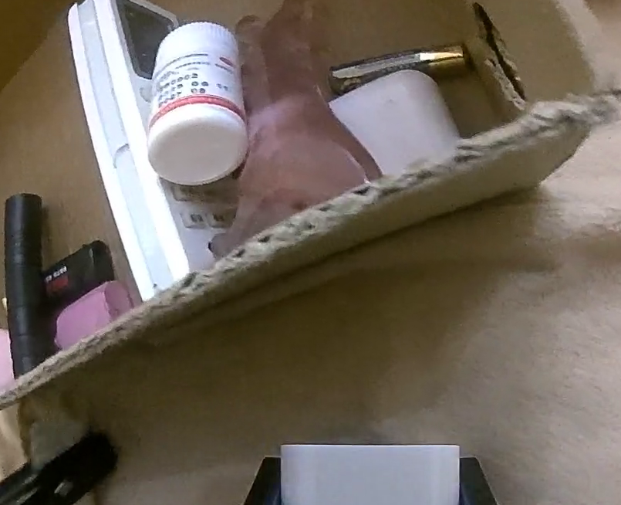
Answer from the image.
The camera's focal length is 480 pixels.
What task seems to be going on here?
It looks like a gripper is being positioned near an open box of small items, perhaps to pick something out or put something in.
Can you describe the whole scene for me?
An open cardboard box holding a mix of small items sits on a tan, cloth-like surface. Inside are a white bottle with a printed label, a long white device with a dark screen, a battery, a pink object and some black items. Part of a gripper shows at the bottom edge of the photo.
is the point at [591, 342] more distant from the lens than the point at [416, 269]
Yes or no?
No
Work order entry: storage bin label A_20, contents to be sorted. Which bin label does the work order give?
The work order gives the bin label A_20.
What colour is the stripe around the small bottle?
The stripe around the small bottle is red.
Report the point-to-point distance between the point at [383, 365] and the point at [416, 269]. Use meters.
I'd say 0.028 m.
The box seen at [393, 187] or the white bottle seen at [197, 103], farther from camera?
The white bottle, it's more distant.
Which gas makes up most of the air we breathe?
Nitrogen
